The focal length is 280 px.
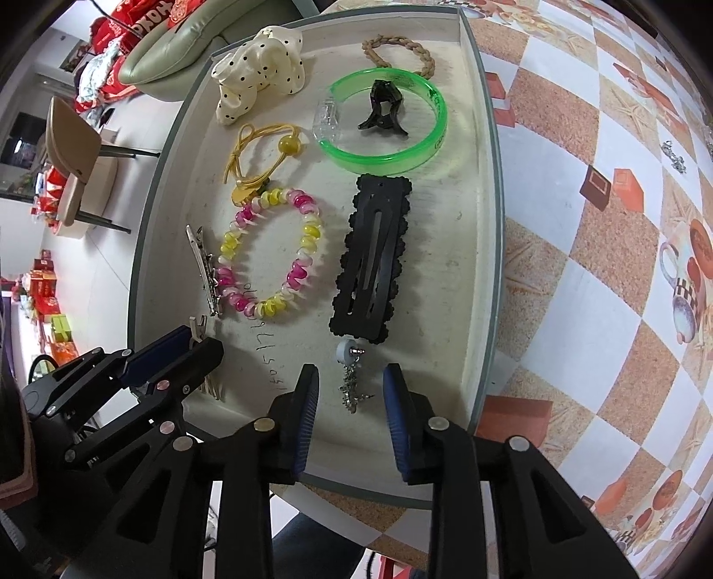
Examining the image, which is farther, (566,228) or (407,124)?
(407,124)

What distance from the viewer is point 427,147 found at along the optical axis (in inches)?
4.50

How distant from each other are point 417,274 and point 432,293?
0.01 metres

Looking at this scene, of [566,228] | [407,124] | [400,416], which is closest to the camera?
[400,416]

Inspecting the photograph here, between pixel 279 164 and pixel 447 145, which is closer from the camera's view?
pixel 447 145

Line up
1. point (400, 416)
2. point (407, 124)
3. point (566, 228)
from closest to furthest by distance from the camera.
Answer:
1. point (400, 416)
2. point (566, 228)
3. point (407, 124)

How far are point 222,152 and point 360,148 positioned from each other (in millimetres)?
110

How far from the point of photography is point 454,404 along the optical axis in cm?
12.2

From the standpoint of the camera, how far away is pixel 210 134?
0.17 meters

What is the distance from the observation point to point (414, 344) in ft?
0.42

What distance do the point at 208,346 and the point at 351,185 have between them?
0.12m

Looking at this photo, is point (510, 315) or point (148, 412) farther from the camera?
point (510, 315)

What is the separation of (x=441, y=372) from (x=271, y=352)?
90 millimetres

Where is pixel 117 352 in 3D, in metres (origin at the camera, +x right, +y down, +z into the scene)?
(-0.138, 0.029, 0.118)

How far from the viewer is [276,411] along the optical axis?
9.2cm

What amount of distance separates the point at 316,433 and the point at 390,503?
5.8 cm

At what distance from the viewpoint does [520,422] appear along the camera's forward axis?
0.11 metres

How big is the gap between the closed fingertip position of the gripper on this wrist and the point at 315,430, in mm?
40

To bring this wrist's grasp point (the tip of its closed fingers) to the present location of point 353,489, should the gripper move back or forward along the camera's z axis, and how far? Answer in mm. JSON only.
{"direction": "back", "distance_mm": 26}

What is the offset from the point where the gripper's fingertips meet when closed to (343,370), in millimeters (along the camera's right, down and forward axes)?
(-4, -3, 6)

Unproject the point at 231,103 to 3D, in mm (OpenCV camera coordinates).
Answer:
(-80, -136, 137)

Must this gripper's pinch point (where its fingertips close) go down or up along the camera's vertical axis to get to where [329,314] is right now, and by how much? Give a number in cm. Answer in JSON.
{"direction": "up", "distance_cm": 3.1}

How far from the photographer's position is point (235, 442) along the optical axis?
69 millimetres

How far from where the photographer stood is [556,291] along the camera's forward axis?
0.11 metres

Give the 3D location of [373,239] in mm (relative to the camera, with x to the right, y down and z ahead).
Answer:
(11, -30, 126)

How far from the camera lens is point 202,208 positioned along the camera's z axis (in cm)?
16.8
